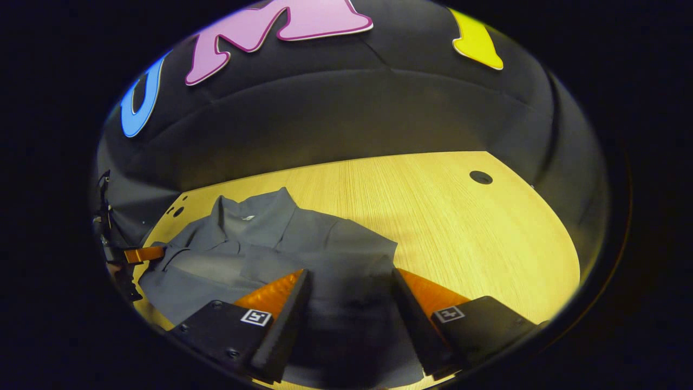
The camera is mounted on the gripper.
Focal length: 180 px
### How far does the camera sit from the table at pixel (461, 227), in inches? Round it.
approx. 8 in

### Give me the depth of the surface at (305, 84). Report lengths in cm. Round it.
approx. 25 cm

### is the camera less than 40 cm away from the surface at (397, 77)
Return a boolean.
true

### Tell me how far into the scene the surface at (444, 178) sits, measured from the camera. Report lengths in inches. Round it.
approx. 12 in

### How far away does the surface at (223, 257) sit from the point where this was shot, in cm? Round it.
approx. 21 cm

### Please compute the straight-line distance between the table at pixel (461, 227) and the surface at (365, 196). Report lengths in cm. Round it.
approx. 17 cm

